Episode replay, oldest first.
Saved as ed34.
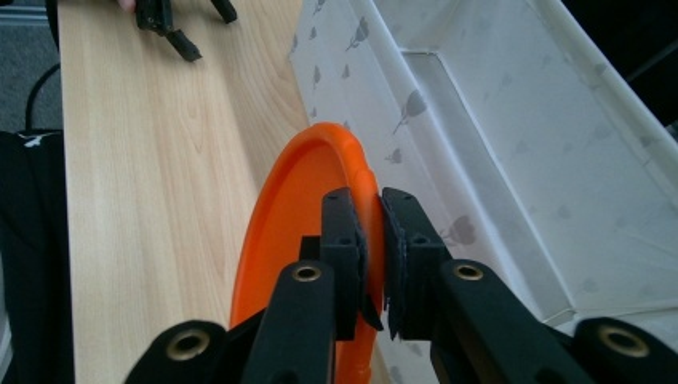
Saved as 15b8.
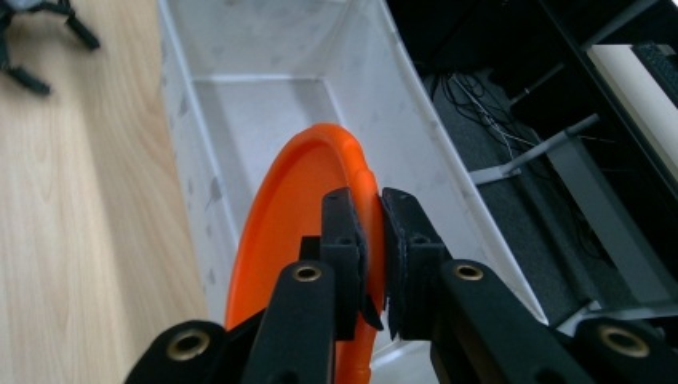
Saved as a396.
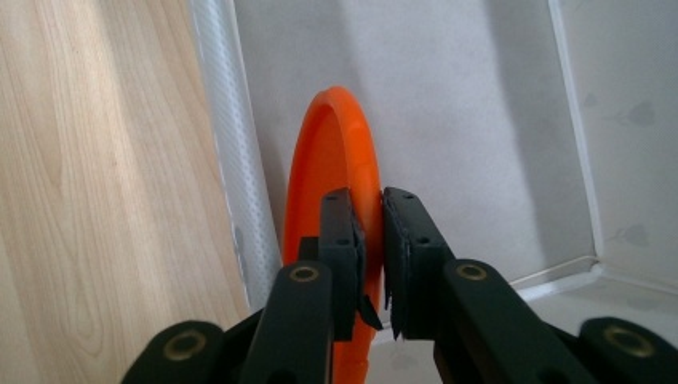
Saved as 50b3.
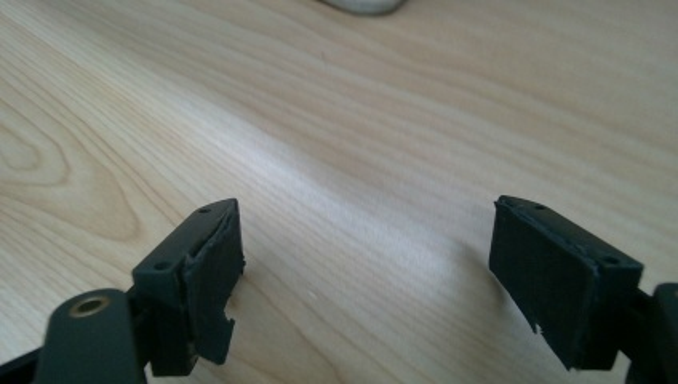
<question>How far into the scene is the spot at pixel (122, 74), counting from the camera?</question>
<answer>146 mm</answer>
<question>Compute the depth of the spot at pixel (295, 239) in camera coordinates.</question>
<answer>110 mm</answer>
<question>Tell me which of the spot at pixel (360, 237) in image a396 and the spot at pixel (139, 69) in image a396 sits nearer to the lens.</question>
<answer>the spot at pixel (360, 237) in image a396</answer>
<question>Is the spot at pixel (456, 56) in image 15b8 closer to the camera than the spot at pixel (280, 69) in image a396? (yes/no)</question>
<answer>no</answer>
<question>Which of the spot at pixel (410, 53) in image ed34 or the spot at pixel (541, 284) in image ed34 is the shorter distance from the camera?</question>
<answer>the spot at pixel (541, 284) in image ed34</answer>
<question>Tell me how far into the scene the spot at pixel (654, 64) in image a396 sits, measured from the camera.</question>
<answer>236 mm</answer>
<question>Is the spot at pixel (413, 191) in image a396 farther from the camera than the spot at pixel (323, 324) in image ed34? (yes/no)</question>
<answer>yes</answer>
